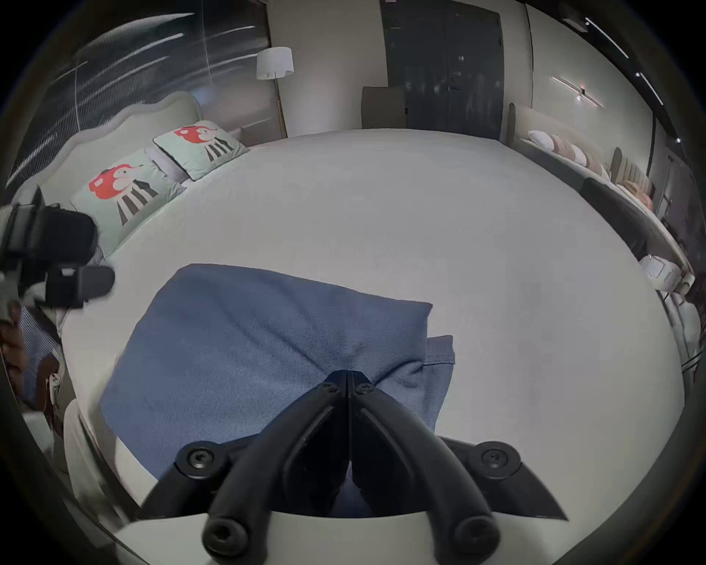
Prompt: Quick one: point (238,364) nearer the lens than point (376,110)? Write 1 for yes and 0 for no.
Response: 1

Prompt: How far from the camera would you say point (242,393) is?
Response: Somewhere near 11.5 cm.

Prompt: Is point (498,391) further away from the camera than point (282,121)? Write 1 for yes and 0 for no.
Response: 0

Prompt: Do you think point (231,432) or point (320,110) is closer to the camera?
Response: Point (231,432) sits closer.

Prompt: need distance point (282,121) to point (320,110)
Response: It comes to 50.3 cm.

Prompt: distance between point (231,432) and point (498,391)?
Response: I'd say 17.8 cm.

